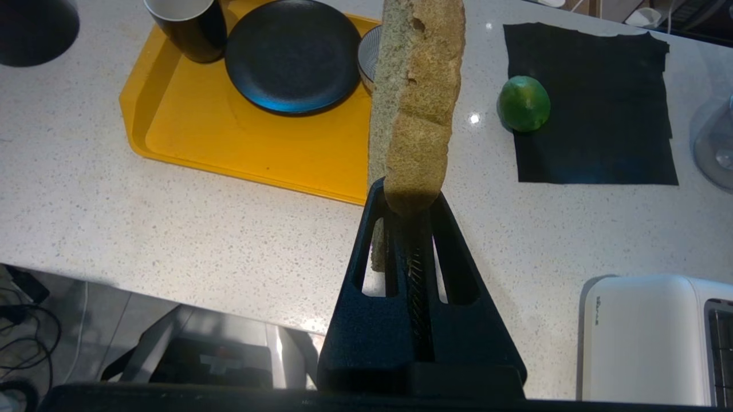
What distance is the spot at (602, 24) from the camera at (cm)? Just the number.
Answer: 63.1
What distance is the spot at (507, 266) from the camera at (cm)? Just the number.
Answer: 49.5
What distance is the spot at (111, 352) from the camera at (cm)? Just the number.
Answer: 118.8
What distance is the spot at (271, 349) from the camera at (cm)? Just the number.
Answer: 98.9
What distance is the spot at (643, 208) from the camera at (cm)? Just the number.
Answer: 53.6
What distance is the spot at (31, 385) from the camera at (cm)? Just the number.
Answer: 113.2
